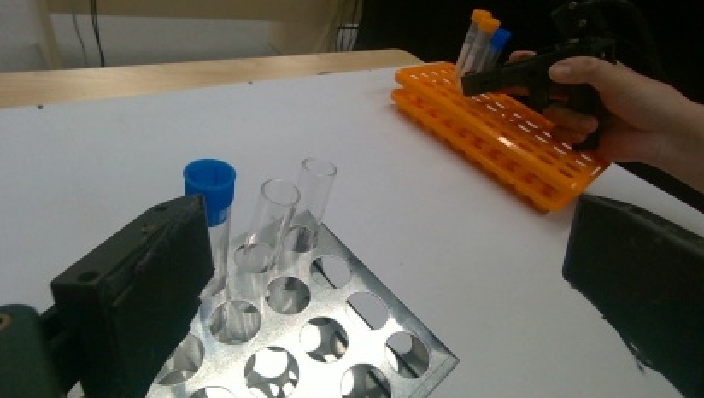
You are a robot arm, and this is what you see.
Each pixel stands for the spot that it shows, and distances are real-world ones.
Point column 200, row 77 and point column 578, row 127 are 43.3 centimetres apart.
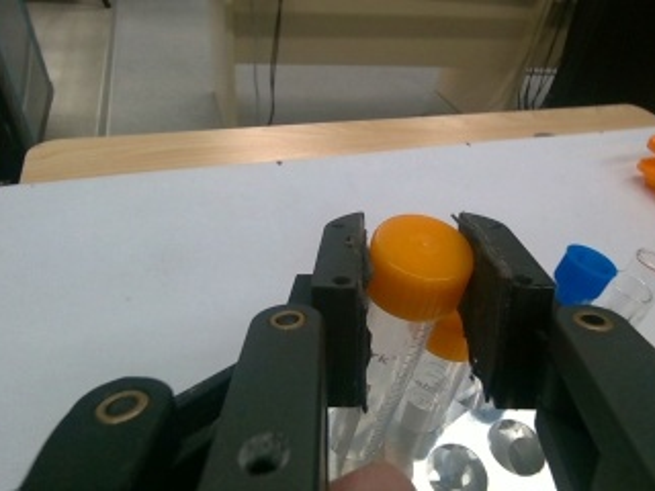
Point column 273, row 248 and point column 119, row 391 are 24.3 centimetres apart.
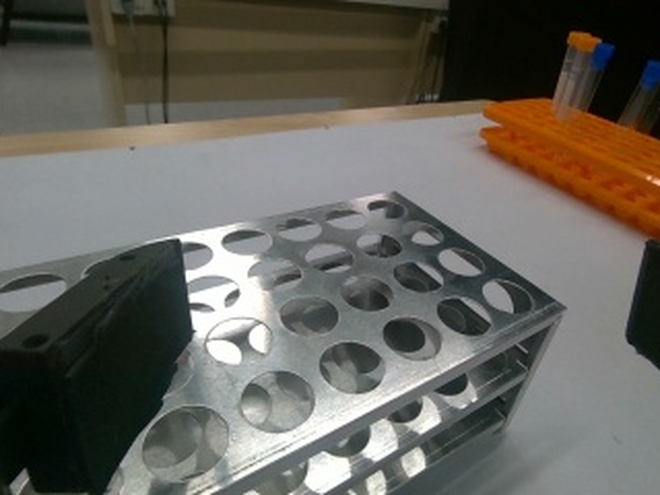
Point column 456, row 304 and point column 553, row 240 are 23.6 centimetres apart.
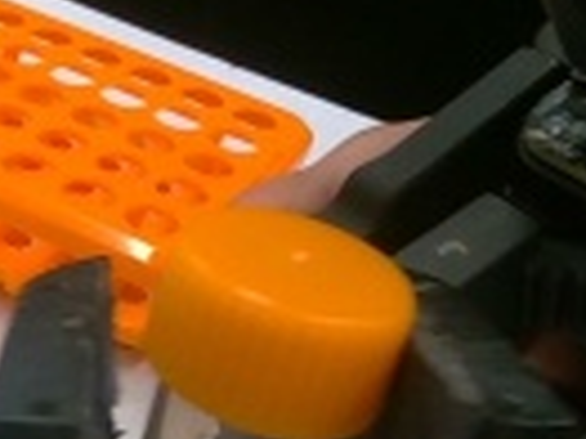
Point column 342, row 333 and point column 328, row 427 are 0.9 centimetres apart.
